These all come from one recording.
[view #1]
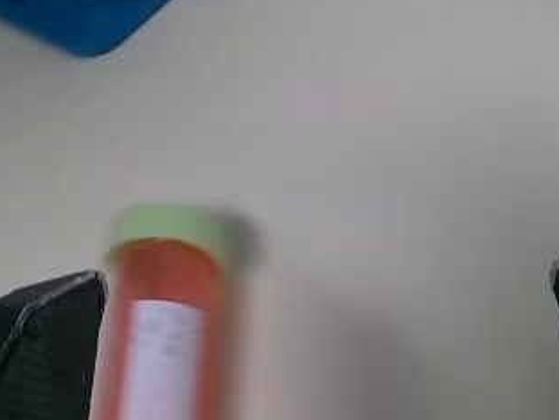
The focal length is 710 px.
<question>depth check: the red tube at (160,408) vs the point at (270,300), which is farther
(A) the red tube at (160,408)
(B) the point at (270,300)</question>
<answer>(B)</answer>
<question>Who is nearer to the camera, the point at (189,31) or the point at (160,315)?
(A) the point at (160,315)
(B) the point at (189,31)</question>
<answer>(A)</answer>
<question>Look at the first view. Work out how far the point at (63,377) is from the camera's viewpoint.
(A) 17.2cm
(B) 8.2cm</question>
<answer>(B)</answer>
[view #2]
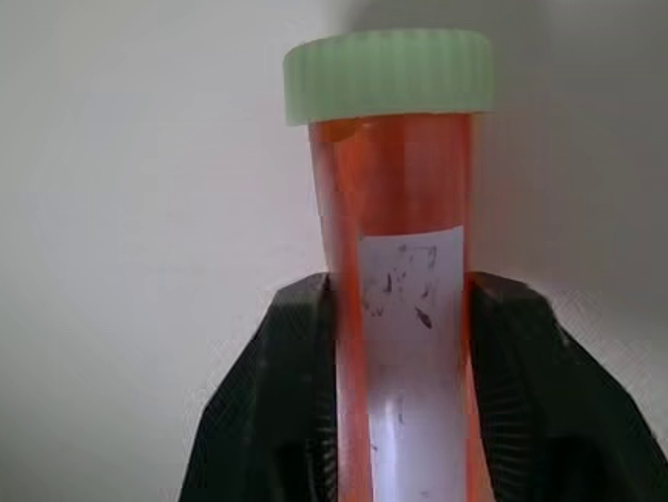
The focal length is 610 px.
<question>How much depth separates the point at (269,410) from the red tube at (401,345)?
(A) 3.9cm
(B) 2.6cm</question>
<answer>(B)</answer>
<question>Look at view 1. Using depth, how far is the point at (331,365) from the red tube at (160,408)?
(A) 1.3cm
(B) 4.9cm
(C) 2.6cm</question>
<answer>(B)</answer>
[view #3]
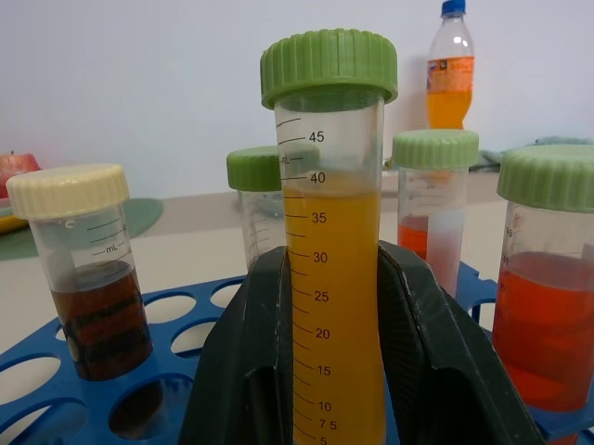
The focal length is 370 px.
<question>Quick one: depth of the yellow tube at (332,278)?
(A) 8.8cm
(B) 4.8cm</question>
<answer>(A)</answer>
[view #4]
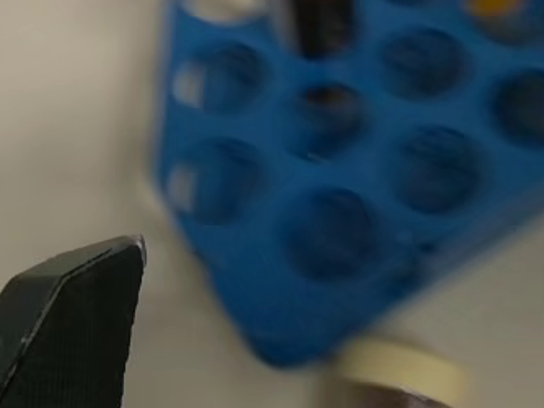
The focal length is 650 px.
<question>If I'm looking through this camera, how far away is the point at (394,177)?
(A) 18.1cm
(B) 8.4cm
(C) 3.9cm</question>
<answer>(A)</answer>
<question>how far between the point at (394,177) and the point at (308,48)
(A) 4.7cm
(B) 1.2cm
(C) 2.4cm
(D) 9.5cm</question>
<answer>(A)</answer>
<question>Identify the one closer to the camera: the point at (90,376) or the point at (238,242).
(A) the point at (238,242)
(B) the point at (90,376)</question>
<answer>(B)</answer>
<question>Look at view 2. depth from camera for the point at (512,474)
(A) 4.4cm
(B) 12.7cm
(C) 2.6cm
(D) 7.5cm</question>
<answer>(D)</answer>
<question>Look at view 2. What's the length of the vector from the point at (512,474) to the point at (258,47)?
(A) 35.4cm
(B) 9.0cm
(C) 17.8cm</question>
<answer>(B)</answer>
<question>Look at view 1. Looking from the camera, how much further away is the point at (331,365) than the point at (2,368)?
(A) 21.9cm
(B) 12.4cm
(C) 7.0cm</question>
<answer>(B)</answer>
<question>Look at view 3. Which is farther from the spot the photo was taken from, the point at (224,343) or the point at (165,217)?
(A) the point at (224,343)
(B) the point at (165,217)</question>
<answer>(B)</answer>
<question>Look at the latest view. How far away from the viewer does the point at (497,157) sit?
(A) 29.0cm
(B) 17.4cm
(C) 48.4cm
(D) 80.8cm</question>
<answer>(B)</answer>
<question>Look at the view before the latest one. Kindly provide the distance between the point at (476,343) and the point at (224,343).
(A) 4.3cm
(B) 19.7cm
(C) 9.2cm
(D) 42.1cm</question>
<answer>(A)</answer>
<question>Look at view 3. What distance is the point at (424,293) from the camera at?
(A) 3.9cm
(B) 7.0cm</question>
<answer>(B)</answer>
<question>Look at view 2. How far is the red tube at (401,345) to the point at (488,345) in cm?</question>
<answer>1.3cm.</answer>
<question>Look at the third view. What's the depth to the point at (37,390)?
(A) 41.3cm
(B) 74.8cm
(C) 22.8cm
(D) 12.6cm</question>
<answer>(D)</answer>
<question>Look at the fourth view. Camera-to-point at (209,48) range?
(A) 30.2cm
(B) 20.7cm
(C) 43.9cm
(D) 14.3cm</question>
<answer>(B)</answer>
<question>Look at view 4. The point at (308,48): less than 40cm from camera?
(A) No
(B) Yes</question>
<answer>(B)</answer>
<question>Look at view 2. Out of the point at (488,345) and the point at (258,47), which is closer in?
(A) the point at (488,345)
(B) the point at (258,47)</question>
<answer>(A)</answer>
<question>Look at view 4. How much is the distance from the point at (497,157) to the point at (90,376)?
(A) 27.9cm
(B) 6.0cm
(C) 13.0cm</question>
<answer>(C)</answer>
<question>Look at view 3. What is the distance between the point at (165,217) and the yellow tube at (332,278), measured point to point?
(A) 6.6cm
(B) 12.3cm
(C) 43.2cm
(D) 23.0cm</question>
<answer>(C)</answer>
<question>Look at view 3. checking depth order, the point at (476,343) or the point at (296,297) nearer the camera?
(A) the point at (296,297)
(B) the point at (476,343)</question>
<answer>(B)</answer>
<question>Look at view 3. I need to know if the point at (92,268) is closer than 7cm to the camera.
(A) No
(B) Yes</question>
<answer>(A)</answer>
